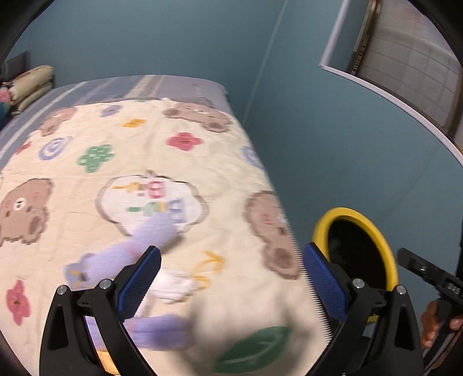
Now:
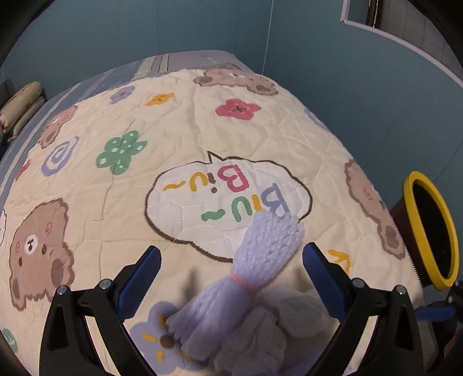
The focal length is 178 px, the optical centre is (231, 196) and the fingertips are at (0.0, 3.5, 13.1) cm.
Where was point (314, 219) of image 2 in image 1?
[200, 227]
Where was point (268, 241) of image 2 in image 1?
[150, 229]
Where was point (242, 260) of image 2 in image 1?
[133, 235]
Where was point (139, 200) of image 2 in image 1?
[97, 191]
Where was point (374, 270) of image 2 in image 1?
[243, 279]
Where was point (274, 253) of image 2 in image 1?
[152, 235]
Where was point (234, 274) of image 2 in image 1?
[125, 241]
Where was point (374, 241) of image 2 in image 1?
[253, 256]
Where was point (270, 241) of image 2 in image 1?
[151, 230]
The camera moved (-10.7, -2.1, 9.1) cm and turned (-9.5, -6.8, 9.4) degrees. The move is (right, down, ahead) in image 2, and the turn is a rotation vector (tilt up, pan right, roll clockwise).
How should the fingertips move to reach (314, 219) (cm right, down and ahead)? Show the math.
Match in image 1: (200, 227)
Lens distortion: too large to triangulate
Depth ≈ 19.2 cm
Right of the camera ≈ 9.8 cm
Down from the camera ≈ 2.7 cm
Offset = (right, down, depth) - fingertips = (9.8, 2.7, 19.2) - (0.0, 3.5, 13.1) = (9.8, -0.8, 6.1) cm
Between the fingers? no
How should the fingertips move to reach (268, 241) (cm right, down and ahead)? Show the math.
Match in image 1: (150, 229)
Lens distortion: too large to triangulate
Depth ≈ 15.3 cm
Right of the camera ≈ 3.4 cm
Down from the camera ≈ 4.0 cm
Offset = (right, down, depth) - fingertips = (3.4, 4.0, 15.3) - (0.0, 3.5, 13.1) = (3.4, 0.5, 2.2) cm
Between the fingers? no
